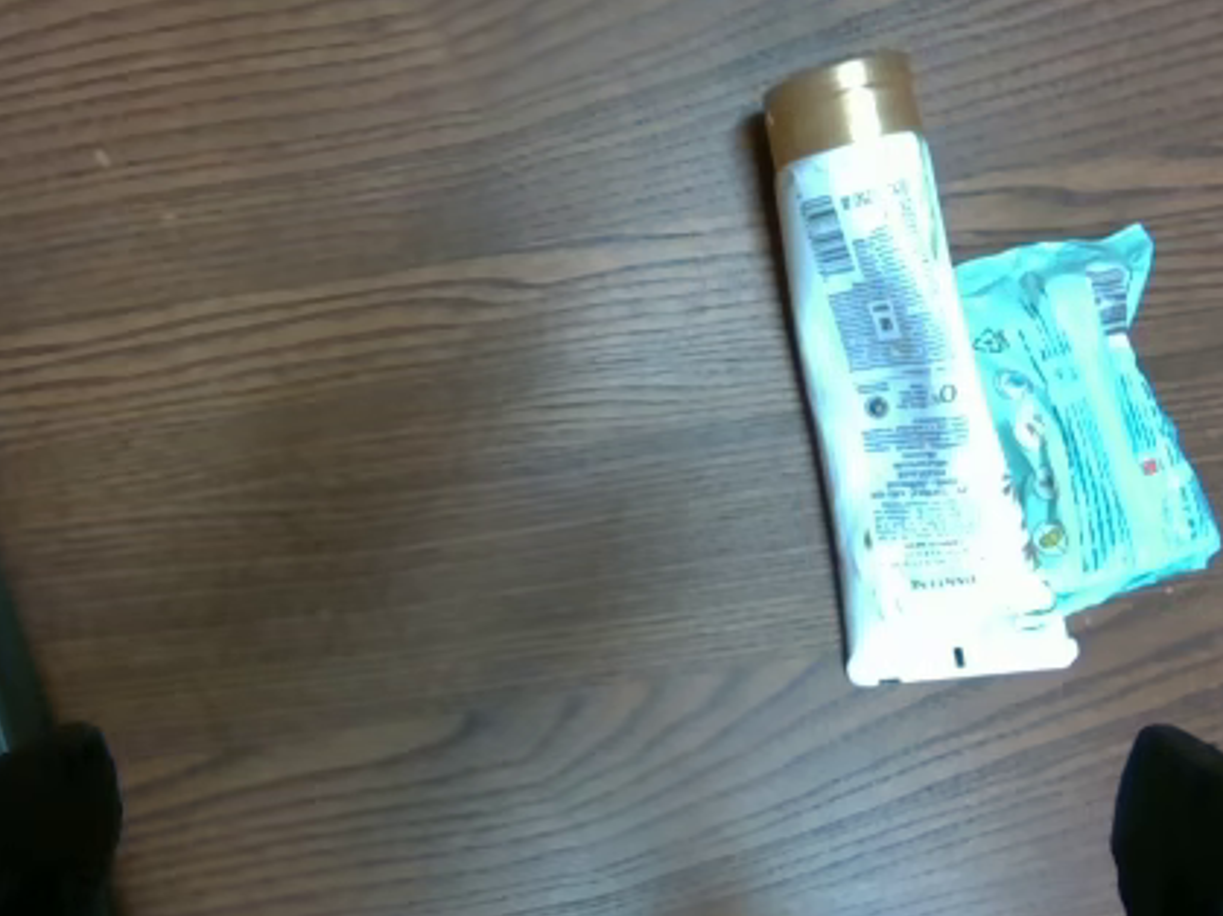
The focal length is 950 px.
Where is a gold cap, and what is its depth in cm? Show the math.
Position in the image: (845, 103)
Endpoints: (770, 126), (913, 86)
Size in the image = sqrt((913 - 770)^2 + (126 - 86)^2) = 148 px
Actual size: about 4.6 cm
Depth = focal length * actual size / size in the image = 950 * 4.6 / 148 = 29.5 cm
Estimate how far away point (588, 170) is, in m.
0.335
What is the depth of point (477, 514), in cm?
34.4
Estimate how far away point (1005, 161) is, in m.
0.339
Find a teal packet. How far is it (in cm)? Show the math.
Position in the image: (1104, 482)
Endpoints: (1049, 242), (1135, 588)
Size in the image = sqrt((1135 - 1049)^2 + (588 - 242)^2) = 357 px
Actual size: about 12.3 cm
Depth = focal length * actual size / size in the image = 950 * 12.3 / 357 = 32.7 cm
